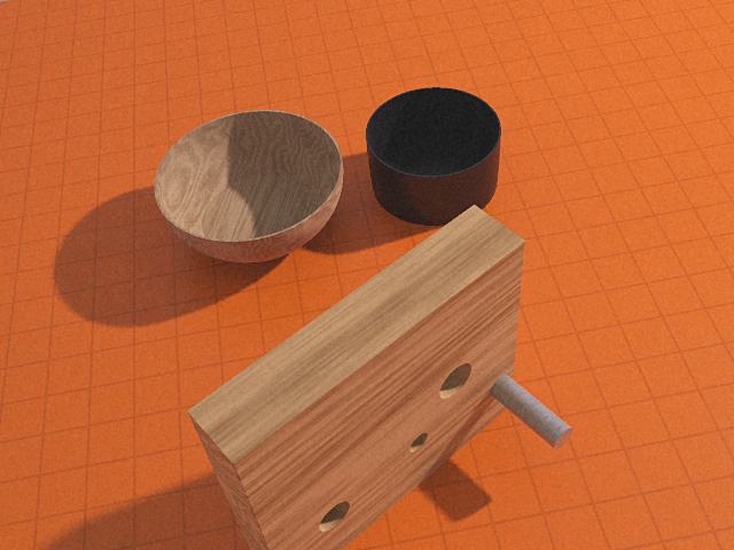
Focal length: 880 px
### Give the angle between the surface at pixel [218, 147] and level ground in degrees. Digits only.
67

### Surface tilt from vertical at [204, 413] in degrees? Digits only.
90

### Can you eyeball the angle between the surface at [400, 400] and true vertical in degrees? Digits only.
0

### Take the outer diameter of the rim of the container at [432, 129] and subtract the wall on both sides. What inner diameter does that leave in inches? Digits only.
3.7

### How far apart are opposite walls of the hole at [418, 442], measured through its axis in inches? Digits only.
0.5

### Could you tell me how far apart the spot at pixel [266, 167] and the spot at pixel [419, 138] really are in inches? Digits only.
4.8

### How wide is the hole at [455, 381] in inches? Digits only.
0.9

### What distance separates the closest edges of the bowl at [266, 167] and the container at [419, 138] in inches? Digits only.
0.8

